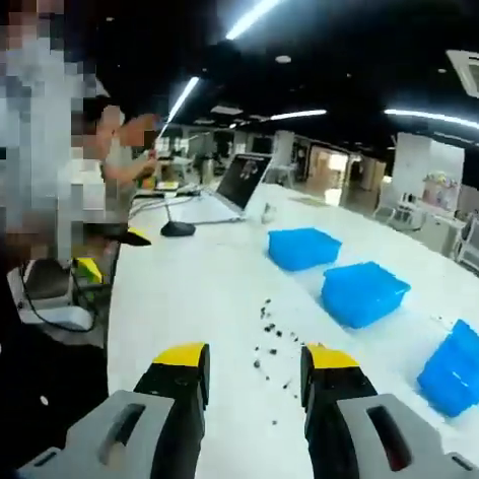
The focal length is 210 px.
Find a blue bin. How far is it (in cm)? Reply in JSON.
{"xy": [306, 256], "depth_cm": 46.9}
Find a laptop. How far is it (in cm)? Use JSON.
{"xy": [223, 205], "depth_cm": 88.7}
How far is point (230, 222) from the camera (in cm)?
72.4
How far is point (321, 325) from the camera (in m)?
0.317
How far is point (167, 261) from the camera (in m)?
0.444
